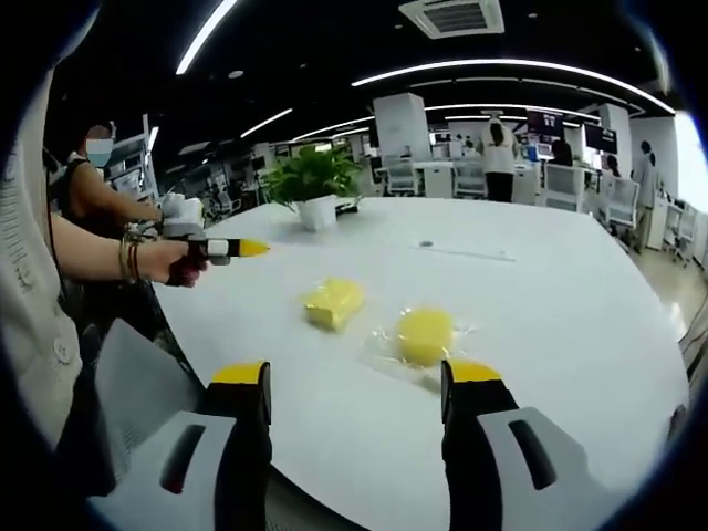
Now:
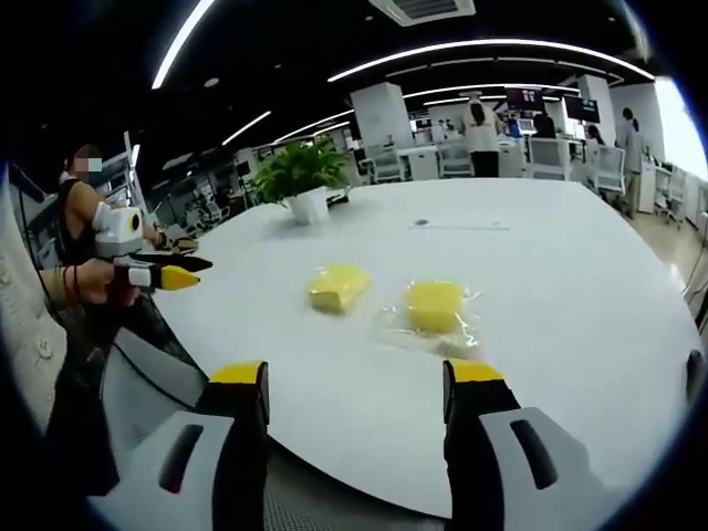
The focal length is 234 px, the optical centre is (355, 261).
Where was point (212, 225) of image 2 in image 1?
[222, 216]
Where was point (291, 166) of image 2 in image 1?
[303, 171]
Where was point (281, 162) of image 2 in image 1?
[293, 166]
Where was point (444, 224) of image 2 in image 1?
[448, 247]
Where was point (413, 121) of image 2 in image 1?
[432, 134]
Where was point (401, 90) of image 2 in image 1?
[423, 102]
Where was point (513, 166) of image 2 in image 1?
[527, 190]
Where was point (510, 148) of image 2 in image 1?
[526, 172]
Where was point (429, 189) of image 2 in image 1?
[439, 208]
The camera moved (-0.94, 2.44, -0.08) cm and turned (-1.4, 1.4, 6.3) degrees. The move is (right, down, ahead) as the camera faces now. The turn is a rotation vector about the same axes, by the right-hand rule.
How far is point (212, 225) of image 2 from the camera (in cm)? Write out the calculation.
In image 1: (222, 216)
Lens distortion: too large to triangulate
Depth ≈ 482.7 cm
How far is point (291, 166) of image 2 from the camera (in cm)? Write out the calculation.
In image 1: (303, 171)
Lens distortion: too large to triangulate
Depth ≈ 75.7 cm
